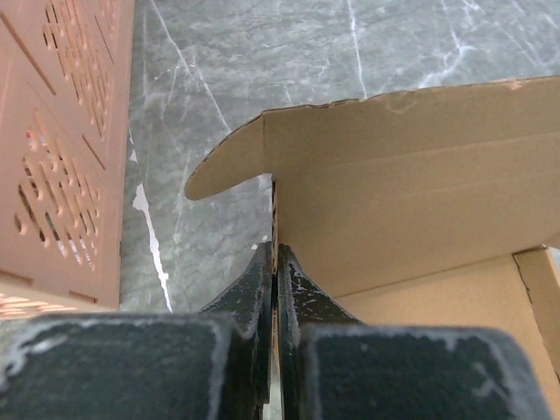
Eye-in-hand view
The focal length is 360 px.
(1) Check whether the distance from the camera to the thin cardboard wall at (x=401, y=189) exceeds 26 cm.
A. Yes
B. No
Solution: B
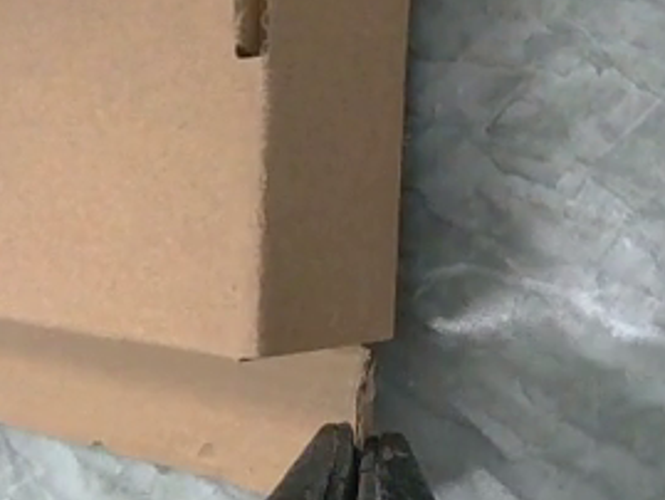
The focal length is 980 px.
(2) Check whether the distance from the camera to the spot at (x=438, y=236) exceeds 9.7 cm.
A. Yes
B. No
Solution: A
